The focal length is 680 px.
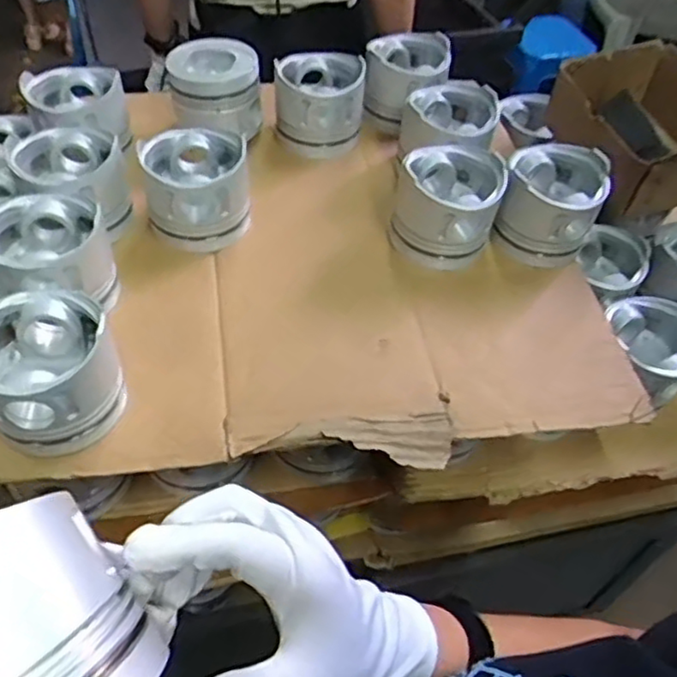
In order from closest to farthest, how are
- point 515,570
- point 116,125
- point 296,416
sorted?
point 296,416 < point 116,125 < point 515,570

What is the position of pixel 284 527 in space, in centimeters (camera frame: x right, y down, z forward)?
(-2.6, 9.0, 32.4)

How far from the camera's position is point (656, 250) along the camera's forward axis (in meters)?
0.765

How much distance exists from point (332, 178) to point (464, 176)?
6.32 inches

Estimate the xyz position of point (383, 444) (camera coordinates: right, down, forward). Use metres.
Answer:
(0.037, 0.086, 0.552)

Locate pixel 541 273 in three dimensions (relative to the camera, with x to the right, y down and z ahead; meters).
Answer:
(0.212, -0.068, 0.708)

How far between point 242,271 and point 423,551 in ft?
1.350

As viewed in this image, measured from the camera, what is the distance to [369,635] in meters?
0.331

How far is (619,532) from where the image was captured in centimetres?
89.3

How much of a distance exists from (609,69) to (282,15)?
1.731ft

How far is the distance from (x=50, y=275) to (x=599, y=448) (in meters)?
0.550

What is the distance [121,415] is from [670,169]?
615 millimetres

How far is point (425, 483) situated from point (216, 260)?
0.989ft

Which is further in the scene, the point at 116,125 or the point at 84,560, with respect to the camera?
the point at 116,125

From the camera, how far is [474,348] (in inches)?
25.18

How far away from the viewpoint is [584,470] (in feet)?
2.226

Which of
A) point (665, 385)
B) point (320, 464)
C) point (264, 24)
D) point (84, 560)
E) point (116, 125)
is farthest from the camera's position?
point (264, 24)

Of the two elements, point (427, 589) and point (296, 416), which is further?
point (427, 589)

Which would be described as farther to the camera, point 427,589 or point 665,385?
point 427,589

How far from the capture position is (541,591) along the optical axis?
2.955 ft

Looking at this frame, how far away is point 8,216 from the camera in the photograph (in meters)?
0.605

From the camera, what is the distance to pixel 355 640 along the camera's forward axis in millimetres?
323

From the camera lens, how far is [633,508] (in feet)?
2.874
